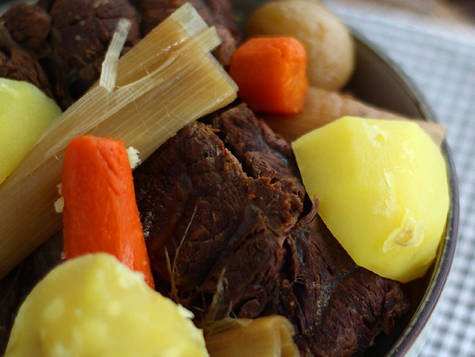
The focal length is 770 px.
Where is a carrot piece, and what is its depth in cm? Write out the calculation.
Pixel: (102, 204)
Edges: (82, 137), (152, 287)
Size in pixels = √((152 - 82)² + (287 - 137)²) = 166 px
Real size ≈ 5.5 cm
Depth = focal length × real size / size in pixels = 770 × 5.5 / 166 = 25.5 cm
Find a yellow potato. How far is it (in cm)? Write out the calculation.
Pixel: (377, 192)
Edges: (330, 123), (429, 265)
Size in pixels = √((429 - 330)² + (265 - 123)²) = 173 px
Real size ≈ 6.2 cm
Depth = focal length × real size / size in pixels = 770 × 6.2 / 173 = 27.6 cm
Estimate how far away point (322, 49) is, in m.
0.361
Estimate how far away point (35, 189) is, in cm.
28.0
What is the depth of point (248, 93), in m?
0.319
